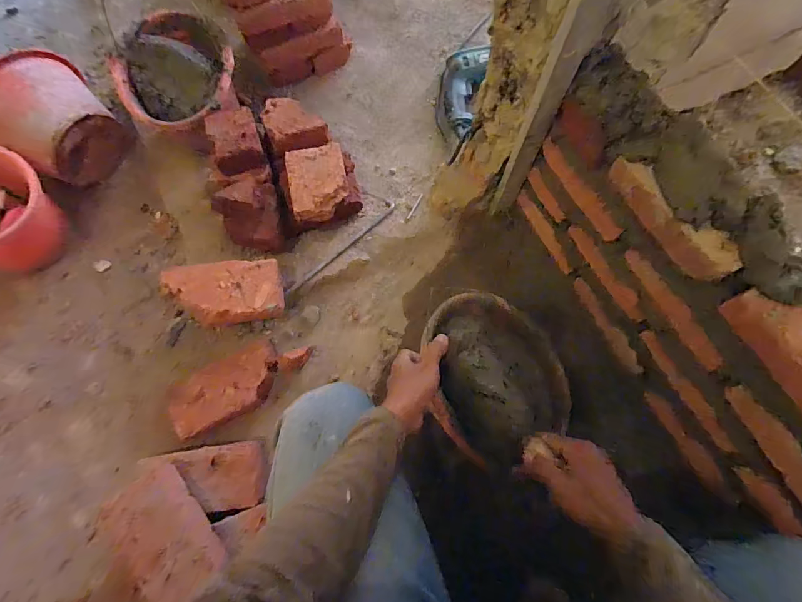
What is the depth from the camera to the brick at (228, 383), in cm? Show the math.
Opposite edges: (168, 417), (276, 363)
True span across the view ≈ 21.7 cm
Apparent span = sqrt((276 - 168)^2 + (417 - 363)^2) = 121 px
Focal length ≈ 400 px
Depth = focal length * true span / apparent span = 400 * 21.7 / 121 = 71.7 cm
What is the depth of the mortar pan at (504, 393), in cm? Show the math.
Opposite edges: (461, 292), (561, 433)
True span across the view ≈ 24.5 cm
Apparent span = sqrt((561 - 461)^2 + (433 - 292)^2) = 173 px
Depth = focal length * true span / apparent span = 400 * 24.5 / 173 = 56.6 cm
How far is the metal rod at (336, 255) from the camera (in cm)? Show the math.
Opposite edges: (288, 295), (396, 203)
True span across the view ≈ 28.4 cm
Apparent span = sqrt((396 - 288)^2 + (295 - 203)^2) = 142 px
Depth = focal length * true span / apparent span = 400 * 28.4 / 142 = 80.0 cm
